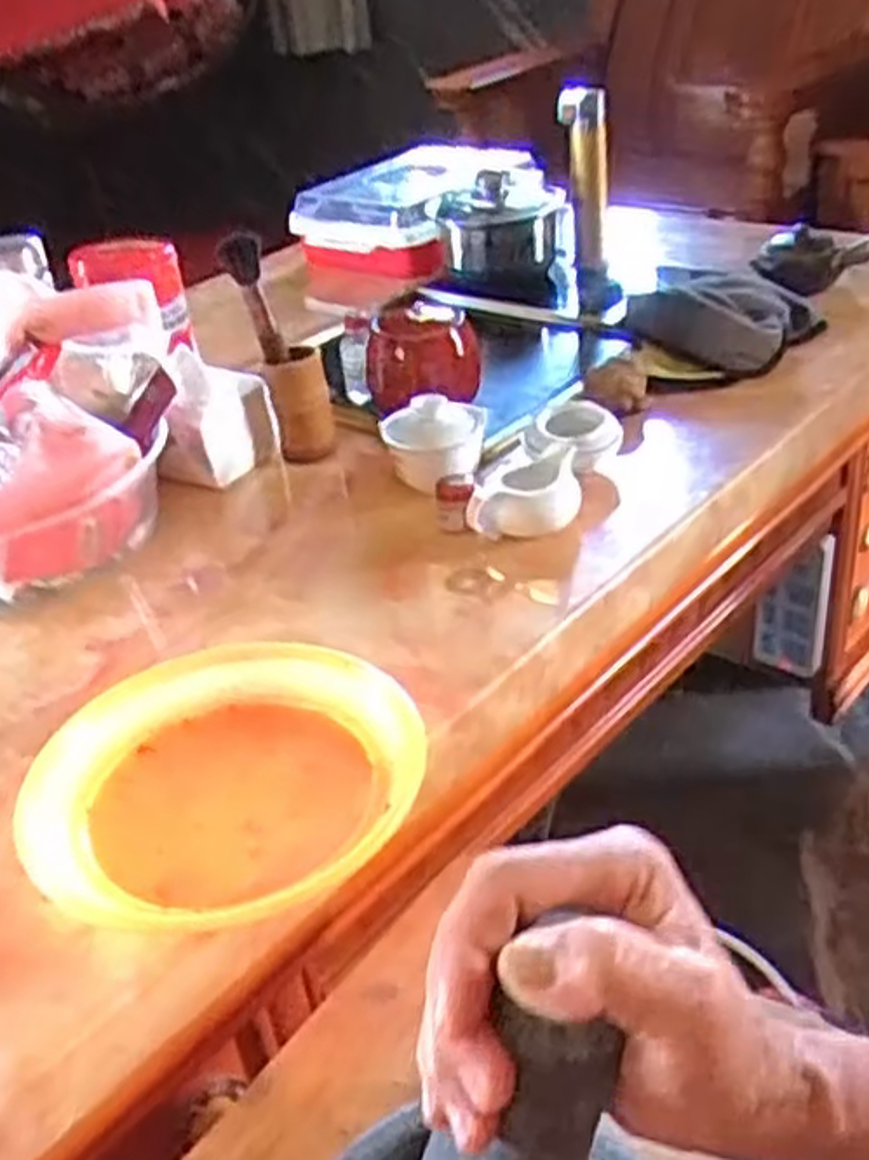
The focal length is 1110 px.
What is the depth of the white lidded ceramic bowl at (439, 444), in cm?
91.3
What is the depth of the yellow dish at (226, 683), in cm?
64.7
